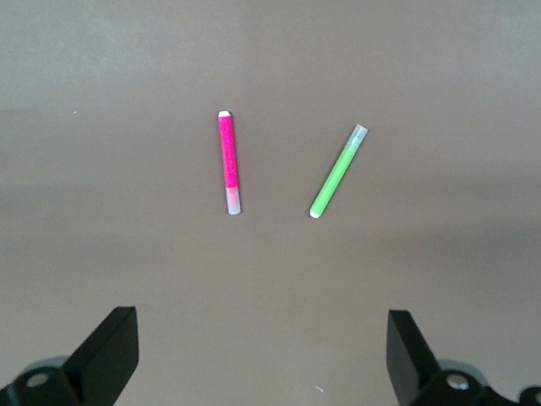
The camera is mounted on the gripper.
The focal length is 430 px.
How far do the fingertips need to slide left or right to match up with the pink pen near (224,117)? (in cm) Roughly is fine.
Estimate: 7 cm to the left.
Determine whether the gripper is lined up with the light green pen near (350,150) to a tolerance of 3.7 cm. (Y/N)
N
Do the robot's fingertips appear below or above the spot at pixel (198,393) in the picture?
In the picture, the robot's fingertips are above the spot at pixel (198,393).
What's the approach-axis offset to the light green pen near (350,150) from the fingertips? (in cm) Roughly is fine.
Still 38 cm.
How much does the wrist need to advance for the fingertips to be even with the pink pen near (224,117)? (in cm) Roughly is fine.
Approximately 38 cm.
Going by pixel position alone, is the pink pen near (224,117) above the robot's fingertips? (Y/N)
Y.
